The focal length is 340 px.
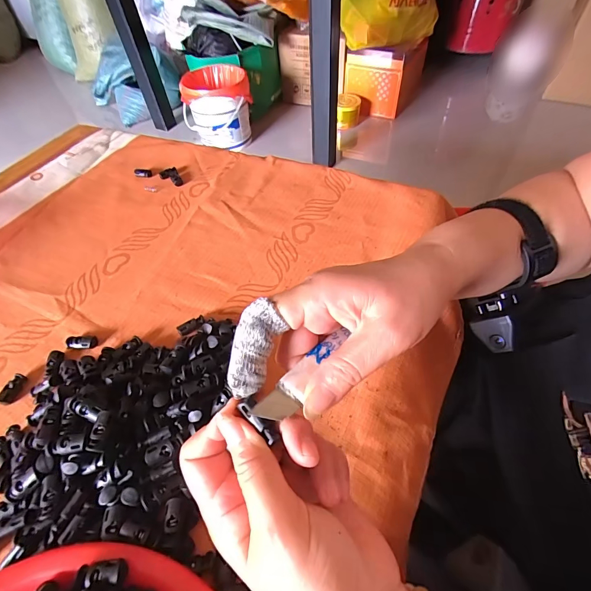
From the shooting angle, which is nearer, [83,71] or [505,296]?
[505,296]

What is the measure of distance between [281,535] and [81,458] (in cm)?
17.9

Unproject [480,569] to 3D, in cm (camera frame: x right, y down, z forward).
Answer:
(9.8, 14.5, 17.9)

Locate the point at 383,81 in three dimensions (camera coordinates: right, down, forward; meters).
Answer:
(0.400, -0.967, 1.531)

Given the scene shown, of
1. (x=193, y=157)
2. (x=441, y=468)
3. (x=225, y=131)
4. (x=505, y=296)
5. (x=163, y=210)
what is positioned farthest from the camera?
(x=225, y=131)

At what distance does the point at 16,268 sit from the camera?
41.0cm

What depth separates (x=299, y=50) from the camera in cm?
154.1

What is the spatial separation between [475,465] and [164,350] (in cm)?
32.3

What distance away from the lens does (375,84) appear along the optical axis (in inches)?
60.65

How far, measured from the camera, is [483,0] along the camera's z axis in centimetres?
162.8

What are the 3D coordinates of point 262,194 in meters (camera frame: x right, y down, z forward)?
(-0.046, -0.140, 0.470)

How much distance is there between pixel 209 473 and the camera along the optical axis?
0.567 ft

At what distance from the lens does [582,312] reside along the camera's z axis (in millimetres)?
285

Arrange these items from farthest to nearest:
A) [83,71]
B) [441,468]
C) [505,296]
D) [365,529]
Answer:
[83,71] > [441,468] > [505,296] > [365,529]

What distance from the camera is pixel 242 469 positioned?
163mm

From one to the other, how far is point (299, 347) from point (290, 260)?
20.5 cm

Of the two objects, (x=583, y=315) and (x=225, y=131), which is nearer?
(x=583, y=315)

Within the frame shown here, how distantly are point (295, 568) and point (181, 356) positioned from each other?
19.6cm

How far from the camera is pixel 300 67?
1.585 metres

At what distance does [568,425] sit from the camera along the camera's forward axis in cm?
23.8

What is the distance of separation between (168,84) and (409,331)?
1858 millimetres

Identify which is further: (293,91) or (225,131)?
(293,91)
